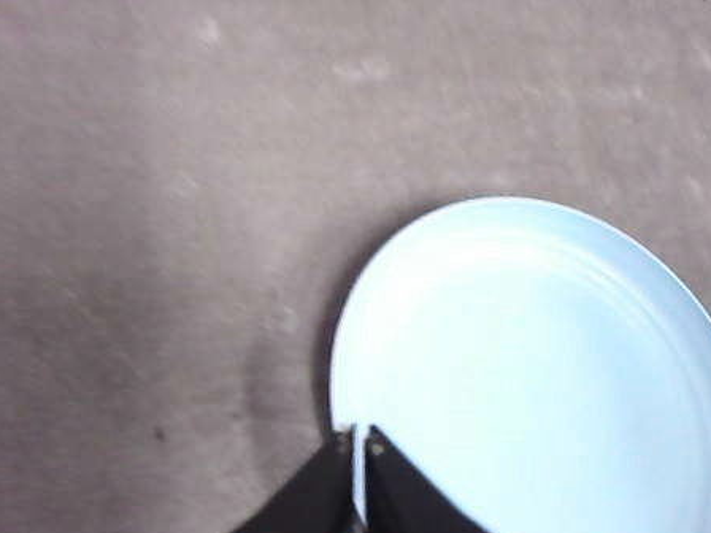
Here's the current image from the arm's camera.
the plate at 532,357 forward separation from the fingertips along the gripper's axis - 0.196 meters
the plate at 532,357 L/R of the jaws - Right
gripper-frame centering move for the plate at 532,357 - Right 0.078 meters, down 0.068 meters
